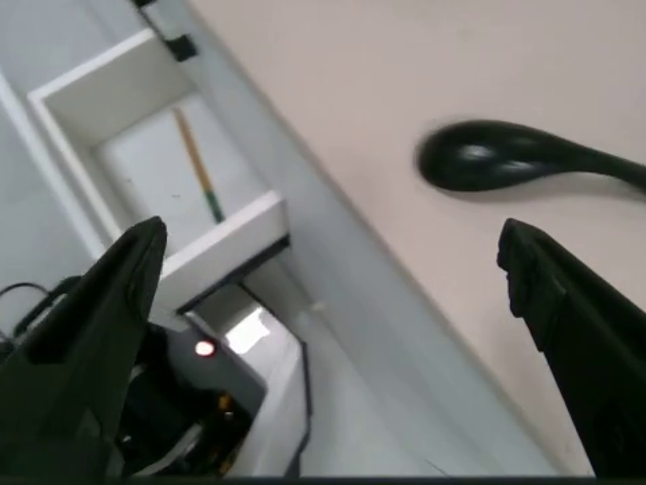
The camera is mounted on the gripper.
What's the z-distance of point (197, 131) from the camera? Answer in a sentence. The range from the camera to point (197, 131) is 703 mm.
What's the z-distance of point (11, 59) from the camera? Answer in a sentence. The range from the camera to point (11, 59) is 1167 mm.
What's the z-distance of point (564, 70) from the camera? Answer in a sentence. The range from the camera to point (564, 70) is 265 mm.
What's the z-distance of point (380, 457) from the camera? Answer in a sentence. The range from the camera to point (380, 457) is 882 mm.
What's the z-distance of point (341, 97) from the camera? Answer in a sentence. The range from the camera to point (341, 97) is 251 mm.
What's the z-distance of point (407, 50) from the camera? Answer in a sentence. The range from the camera to point (407, 50) is 263 mm.
